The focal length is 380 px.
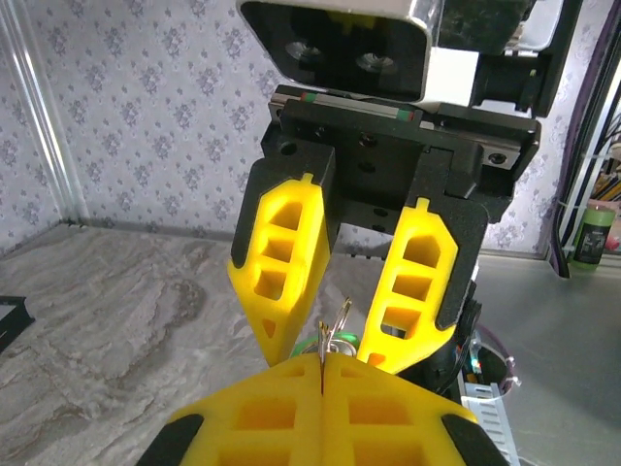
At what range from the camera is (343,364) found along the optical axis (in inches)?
3.26

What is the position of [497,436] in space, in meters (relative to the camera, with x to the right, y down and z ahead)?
(0.195, 0.217, 0.402)

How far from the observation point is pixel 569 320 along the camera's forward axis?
562 millimetres

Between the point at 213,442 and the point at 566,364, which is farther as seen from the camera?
the point at 566,364

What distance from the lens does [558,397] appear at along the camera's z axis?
44.5 centimetres

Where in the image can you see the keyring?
(341,323)

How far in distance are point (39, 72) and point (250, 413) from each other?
0.92 metres

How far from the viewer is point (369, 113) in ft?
0.45

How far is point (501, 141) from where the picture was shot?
12.9 cm

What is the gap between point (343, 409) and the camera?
0.07m

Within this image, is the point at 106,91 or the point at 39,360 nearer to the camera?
the point at 39,360

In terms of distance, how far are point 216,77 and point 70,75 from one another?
306 millimetres

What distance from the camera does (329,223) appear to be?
6.03 inches

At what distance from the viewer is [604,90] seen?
0.56m

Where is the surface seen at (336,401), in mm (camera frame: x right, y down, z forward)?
(4, 30, 68)

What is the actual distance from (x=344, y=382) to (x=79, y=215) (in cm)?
98.8

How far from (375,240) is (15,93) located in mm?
766

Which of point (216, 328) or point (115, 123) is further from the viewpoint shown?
point (115, 123)
